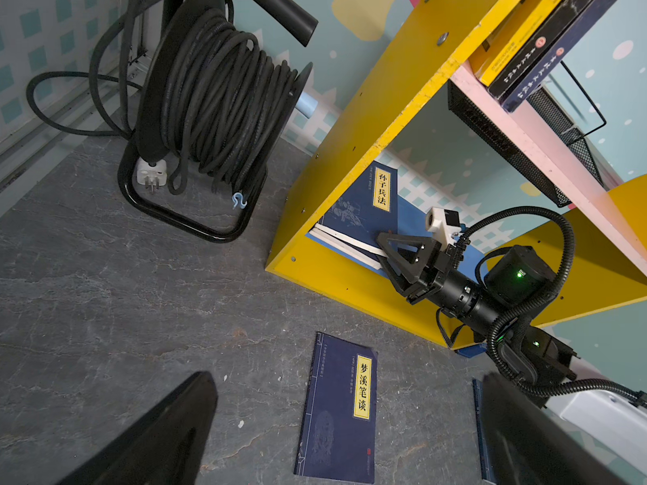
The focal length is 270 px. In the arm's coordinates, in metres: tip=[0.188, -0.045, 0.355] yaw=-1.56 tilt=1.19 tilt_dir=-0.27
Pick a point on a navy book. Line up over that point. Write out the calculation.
Navy book: at (336, 450)
Where the gripper would land: (179, 431)
Error right in the image ≈ 0.223 m
Error up in the image ≈ -0.019 m
Image right, in the arm's axes = (cos(yaw), sin(yaw)) = (cos(-1.56), sin(-1.56)) = (0.011, -1.000)
Image up, in the arm's axes = (-sin(yaw), cos(yaw)) = (1.000, 0.011)
Move = error right × image right + error up × image up = 0.223 × (0.011, -1.000) + (-0.019) × (1.000, 0.011) = (-0.017, -0.223) m
Goal = tip + move = (0.188, -0.045) + (-0.017, -0.223) = (0.171, -0.268) m
Length of the move = √((-0.017)² + (-0.223)²) = 0.224 m
Lined up already (within 0.02 m)? 0.224 ≥ 0.02, so no
